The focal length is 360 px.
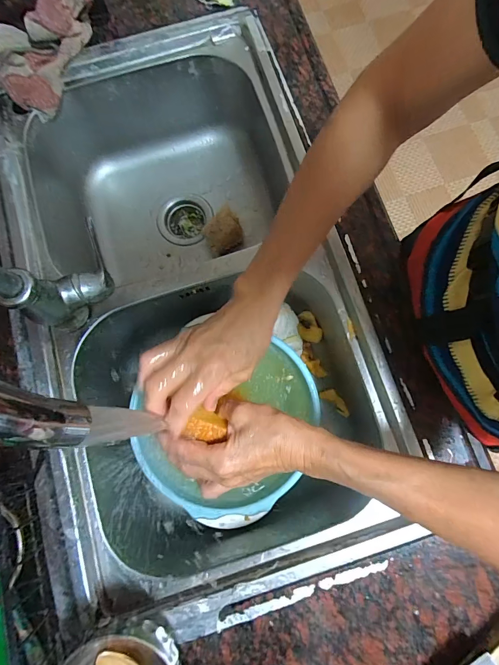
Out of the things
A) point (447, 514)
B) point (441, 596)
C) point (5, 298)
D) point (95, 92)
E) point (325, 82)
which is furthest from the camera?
point (95, 92)

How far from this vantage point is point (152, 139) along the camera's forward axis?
669 millimetres

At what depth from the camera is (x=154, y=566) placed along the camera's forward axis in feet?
1.455

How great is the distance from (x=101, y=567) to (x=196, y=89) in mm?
711

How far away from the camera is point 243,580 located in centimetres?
41.6

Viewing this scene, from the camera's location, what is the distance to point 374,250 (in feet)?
1.562

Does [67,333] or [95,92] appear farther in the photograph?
[95,92]

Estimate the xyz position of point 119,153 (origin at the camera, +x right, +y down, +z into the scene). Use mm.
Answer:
(-241, -340, 666)

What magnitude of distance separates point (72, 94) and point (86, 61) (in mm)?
52

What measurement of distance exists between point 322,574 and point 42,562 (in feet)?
0.927

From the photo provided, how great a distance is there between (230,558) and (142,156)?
26.98 inches

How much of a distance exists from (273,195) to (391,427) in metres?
0.477

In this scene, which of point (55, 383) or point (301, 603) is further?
point (55, 383)

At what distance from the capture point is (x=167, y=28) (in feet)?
1.726

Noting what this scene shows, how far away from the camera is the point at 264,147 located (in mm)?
642

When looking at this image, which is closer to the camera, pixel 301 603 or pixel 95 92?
pixel 301 603

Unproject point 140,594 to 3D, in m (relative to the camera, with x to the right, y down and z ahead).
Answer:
(-0.121, 0.296, 0.428)

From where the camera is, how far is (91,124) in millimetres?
598

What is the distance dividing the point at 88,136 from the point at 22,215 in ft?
0.700

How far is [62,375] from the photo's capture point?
47.2cm

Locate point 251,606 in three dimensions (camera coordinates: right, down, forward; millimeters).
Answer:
(5, 303, 412)

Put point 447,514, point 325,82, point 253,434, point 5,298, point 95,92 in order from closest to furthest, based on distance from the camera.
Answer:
point 447,514
point 253,434
point 5,298
point 325,82
point 95,92

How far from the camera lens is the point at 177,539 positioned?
1.573ft
